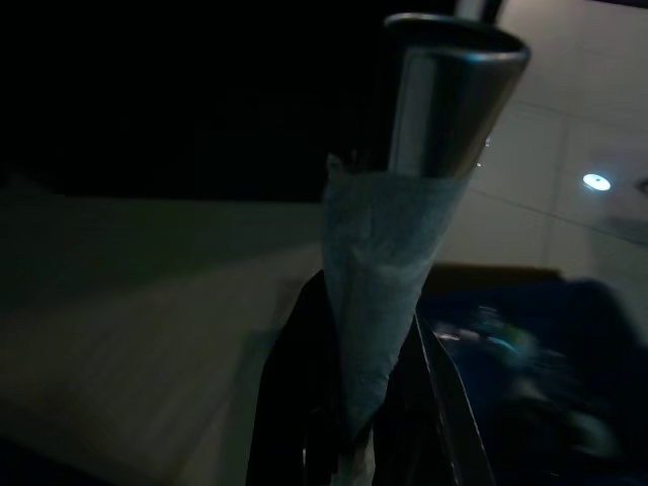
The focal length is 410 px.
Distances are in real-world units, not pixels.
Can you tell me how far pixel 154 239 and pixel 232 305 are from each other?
23.1 cm

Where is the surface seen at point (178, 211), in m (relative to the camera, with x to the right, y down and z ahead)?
(-0.320, -0.077, 0.886)

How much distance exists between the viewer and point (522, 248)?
86.0 centimetres

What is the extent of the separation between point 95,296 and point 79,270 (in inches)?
2.73

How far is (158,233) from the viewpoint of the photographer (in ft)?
2.799

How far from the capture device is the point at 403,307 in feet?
0.199

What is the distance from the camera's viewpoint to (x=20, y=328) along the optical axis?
2.570ft

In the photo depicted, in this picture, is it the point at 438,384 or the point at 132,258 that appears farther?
the point at 132,258

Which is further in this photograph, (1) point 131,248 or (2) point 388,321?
(1) point 131,248

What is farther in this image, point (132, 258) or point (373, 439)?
point (132, 258)

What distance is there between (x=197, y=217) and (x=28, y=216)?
1.205 feet

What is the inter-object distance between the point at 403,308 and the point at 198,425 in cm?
65.0

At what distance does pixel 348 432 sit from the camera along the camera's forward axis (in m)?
0.069

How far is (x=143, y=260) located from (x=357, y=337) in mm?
849

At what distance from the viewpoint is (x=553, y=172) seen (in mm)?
1021

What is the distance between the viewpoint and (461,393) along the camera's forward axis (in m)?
0.064

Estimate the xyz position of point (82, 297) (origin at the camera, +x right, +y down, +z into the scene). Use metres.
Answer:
(-0.481, 0.099, 0.799)

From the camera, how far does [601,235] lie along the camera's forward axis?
0.892 meters

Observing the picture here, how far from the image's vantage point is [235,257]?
0.825 metres

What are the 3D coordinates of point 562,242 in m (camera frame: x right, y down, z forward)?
(0.508, -0.009, 0.875)

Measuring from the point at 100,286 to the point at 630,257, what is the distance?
1089 millimetres
